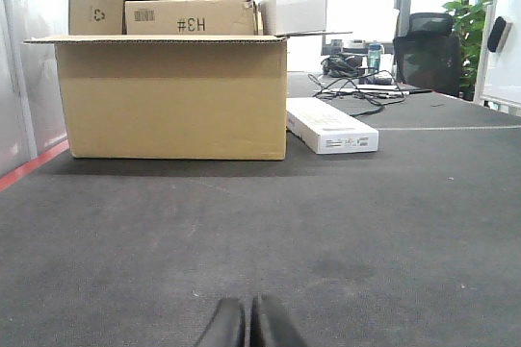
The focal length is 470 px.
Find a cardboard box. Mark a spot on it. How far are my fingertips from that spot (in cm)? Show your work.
Where the fingertips would meet: pixel (250, 328), depth ~ 12.0 cm
Cardboard box: pixel (172, 96), depth ~ 92.5 cm
Ahead = object depth - fingertip depth = 92.5 - 12.0 = 80.5 cm
Right of the fingertips ~ -14.9 cm
Down from the fingertips ~ -25.1 cm
Distance = sqrt(ahead**2 + right**2 + down**2) = sqrt(80.5**2 + (-14.9)**2 + (-25.1)**2) = 85.6 cm
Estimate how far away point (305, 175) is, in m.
0.88
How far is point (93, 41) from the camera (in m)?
0.84
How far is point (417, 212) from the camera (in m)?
0.69
